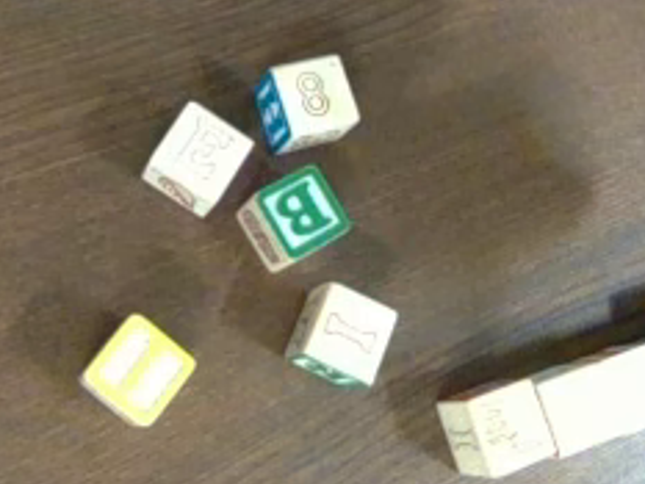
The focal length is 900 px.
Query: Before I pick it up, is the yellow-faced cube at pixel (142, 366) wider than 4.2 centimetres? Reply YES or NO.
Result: NO
